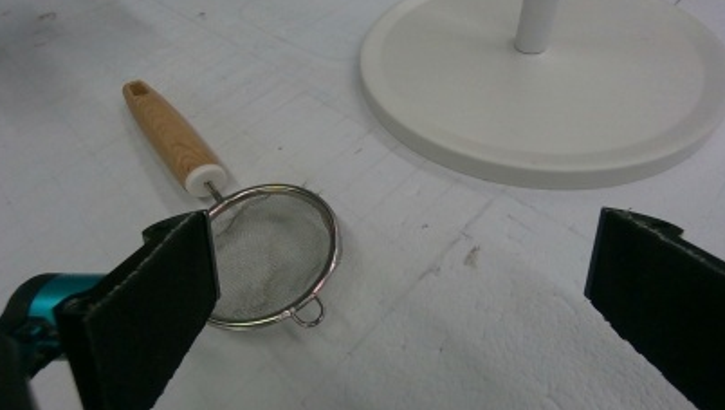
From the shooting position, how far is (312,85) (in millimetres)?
251

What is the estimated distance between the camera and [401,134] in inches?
8.18

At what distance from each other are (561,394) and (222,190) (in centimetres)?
17.0

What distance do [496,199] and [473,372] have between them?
0.079m

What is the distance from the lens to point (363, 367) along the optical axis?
140 millimetres

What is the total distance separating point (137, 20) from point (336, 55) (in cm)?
19.7

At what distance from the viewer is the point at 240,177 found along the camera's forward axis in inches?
8.10

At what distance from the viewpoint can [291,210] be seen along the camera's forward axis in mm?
188

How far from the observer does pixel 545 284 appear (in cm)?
15.3

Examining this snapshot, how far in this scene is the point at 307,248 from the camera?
0.174 metres

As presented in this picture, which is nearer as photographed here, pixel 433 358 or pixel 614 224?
pixel 614 224

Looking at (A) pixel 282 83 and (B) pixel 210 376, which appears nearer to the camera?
(B) pixel 210 376

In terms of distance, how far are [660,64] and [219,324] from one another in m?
0.260

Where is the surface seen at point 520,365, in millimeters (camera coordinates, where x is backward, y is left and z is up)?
(-135, -55, -56)

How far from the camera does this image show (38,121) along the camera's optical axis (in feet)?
0.840

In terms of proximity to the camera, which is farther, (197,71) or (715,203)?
(197,71)

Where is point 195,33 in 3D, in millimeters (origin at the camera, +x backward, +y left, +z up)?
(-313, 134, 138)
